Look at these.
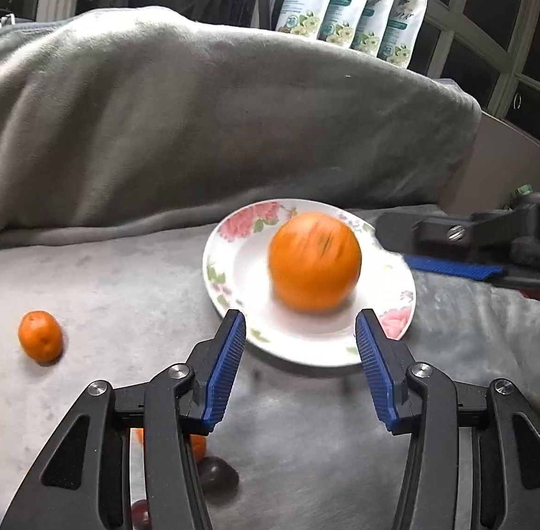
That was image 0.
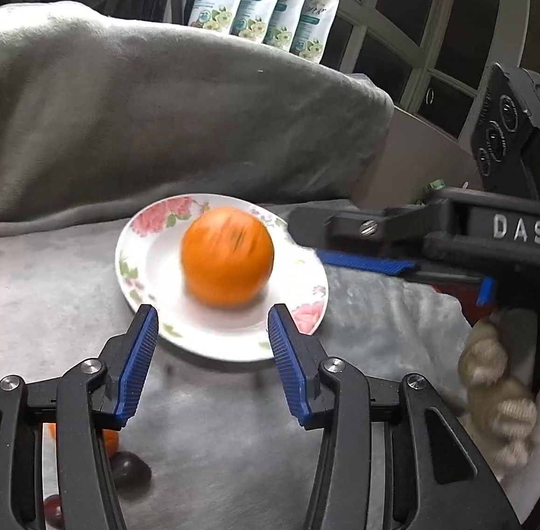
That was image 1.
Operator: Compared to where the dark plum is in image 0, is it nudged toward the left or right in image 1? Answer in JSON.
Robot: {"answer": "left"}
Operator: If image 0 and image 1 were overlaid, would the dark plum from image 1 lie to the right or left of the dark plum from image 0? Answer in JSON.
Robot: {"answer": "left"}
